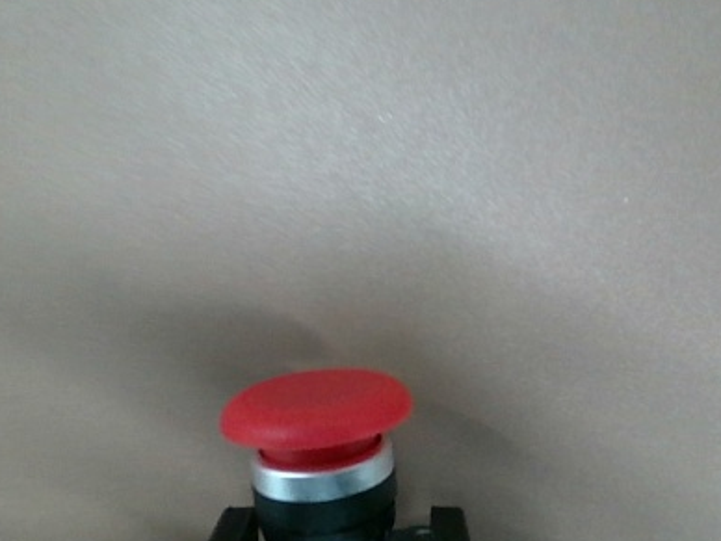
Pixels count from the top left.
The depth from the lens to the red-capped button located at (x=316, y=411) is 0.149 m.
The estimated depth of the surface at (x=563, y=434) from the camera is 0.177 m.
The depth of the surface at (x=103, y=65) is 0.173 m.
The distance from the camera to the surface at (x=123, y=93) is 0.173 m.
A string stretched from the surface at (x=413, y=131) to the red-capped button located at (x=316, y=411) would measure 0.070 m.
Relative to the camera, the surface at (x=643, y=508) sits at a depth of 0.178 m.
